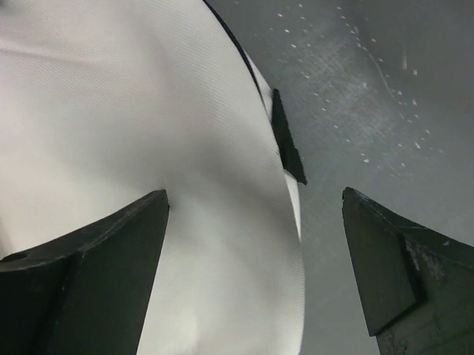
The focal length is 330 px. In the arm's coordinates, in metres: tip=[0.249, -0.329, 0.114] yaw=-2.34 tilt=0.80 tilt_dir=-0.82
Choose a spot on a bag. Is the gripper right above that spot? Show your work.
Bag: at (123, 94)
Going straight down, the gripper lands at: (253, 198)
Gap right in the image ≈ -0.059 m
Gap up in the image ≈ 0.048 m
Image right, in the arm's axes = (cos(yaw), sin(yaw)) = (cos(-2.34), sin(-2.34)) = (-0.696, -0.718)
Image up, in the arm's axes = (-sin(yaw), cos(yaw)) = (0.718, -0.696)
Move = gap right × image right + gap up × image up = -0.059 × (-0.696, -0.718) + 0.048 × (0.718, -0.696) = (0.076, 0.009) m
New position = tip + move = (0.249, -0.329) + (0.076, 0.009) = (0.325, -0.320) m
Length of the move = √(0.076² + 0.009²) = 0.077 m
Lined up (within 0.02 m)? 0.077 ≥ 0.02, so no
